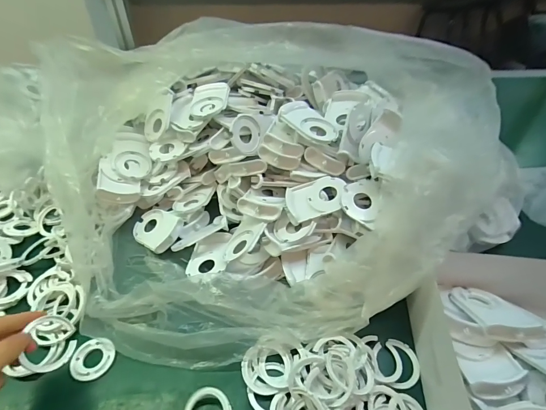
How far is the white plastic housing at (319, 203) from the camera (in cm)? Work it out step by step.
Opposite edges: (285, 204), (345, 185)
Physical size ≈ 8.2 cm
Apparent size = sqrt((345 - 285)^2 + (204 - 185)^2) = 63 px
Focal length ≈ 320 px
Distance from the camera = focal length * physical size / apparent size = 320 * 8.2 / 63 = 41.7 cm
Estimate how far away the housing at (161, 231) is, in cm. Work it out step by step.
Opposite edges: (170, 212), (147, 248)
Physical size ≈ 6.4 cm
Apparent size = sqrt((170 - 147)^2 + (248 - 212)^2) = 43 px
Distance from the camera = focal length * physical size / apparent size = 320 * 6.4 / 43 = 47.6 cm
